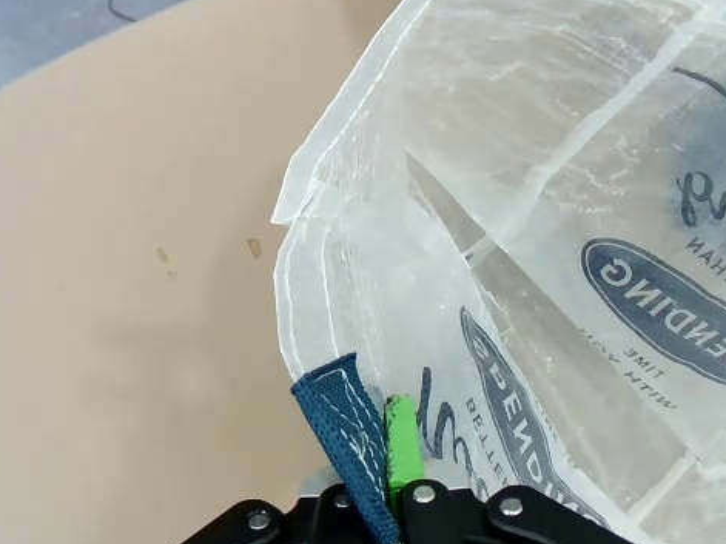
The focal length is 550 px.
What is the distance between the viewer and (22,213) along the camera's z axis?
0.334 meters

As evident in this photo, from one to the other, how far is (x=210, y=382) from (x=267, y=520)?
24.6cm

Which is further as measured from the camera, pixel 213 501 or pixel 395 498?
pixel 213 501

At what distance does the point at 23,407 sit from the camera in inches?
12.43

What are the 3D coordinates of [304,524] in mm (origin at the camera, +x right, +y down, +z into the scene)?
(-12, 50, 102)

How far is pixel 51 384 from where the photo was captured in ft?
1.051

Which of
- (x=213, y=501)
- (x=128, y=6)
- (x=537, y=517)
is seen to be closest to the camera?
(x=537, y=517)

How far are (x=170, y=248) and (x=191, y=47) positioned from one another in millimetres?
145

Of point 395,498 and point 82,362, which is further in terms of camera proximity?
point 82,362

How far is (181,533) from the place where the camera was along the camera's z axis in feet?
1.029

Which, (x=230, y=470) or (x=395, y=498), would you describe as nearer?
(x=395, y=498)

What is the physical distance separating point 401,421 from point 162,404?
0.243 meters

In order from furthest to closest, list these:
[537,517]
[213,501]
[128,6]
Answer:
[128,6], [213,501], [537,517]

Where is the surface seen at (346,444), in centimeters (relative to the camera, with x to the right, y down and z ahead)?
(-0.4, 3.6, 11.2)

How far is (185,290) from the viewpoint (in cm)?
33.8

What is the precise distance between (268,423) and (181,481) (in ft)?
0.225

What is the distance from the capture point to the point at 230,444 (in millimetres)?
326

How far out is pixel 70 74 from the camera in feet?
1.153

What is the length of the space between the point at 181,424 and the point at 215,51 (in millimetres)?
250

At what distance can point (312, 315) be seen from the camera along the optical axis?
0.141 m

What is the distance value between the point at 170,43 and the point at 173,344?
20.9 centimetres

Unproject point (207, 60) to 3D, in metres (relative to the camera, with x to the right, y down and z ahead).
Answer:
(-0.111, -0.147, 0.362)

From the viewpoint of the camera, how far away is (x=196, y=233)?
34.4cm
